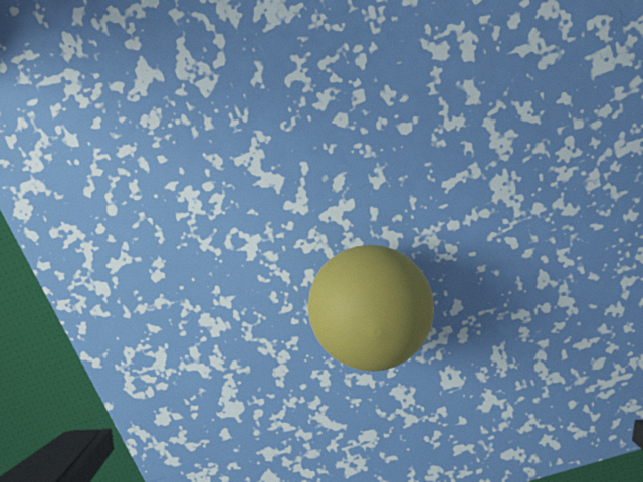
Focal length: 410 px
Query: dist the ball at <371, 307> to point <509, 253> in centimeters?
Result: Between the ball at <371, 307> and point <509, 253>, the distance is 10.0 cm.
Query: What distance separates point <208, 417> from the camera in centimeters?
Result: The camera's distance to point <208, 417> comes out to 24.6 cm.
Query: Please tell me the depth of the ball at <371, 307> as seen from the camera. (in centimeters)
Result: From the lens, the ball at <371, 307> is about 16.8 cm away.
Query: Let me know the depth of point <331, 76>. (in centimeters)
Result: Point <331, 76> appears at a camera distance of 20.4 cm.
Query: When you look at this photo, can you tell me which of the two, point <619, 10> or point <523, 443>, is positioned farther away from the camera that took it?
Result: Of point <619, 10> and point <523, 443>, the camera is farther from point <523, 443>.
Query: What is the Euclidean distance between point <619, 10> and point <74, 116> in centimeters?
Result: Point <619, 10> and point <74, 116> sit about 27.5 cm from each other.
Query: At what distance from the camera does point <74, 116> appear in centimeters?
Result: The z-distance from the camera to point <74, 116> is 21.1 cm.
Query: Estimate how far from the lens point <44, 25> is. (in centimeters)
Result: Along the camera's viewing axis, point <44, 25> is 20.2 cm out.
